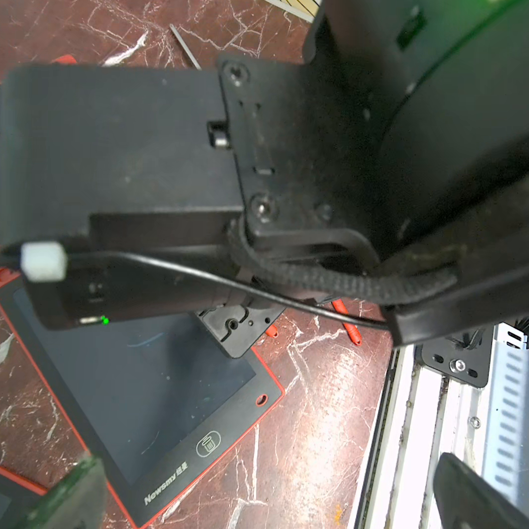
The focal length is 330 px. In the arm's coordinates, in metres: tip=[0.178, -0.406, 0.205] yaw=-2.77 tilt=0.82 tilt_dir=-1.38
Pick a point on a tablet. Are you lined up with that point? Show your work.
Tablet: pixel (159, 401)
Spot straight below the gripper: (225, 425)
Error right in the image ~ -0.053 m
Error up in the image ~ 0.018 m
Image right, in the arm's axes = (cos(yaw), sin(yaw)) = (cos(-2.77), sin(-2.77)) = (-0.932, -0.363)
Image up, in the arm's axes = (-sin(yaw), cos(yaw)) = (0.363, -0.932)
Move = error right * image right + error up * image up = -0.053 * (-0.932, -0.363) + 0.018 * (0.363, -0.932) = (0.056, 0.002) m
Target = tip + move = (0.178, -0.406) + (0.056, 0.002) = (0.234, -0.404) m
Distance to move = sqrt(0.056**2 + 0.002**2) = 0.056 m
Lined up (within 0.02 m)? 0.056 >= 0.02, so no
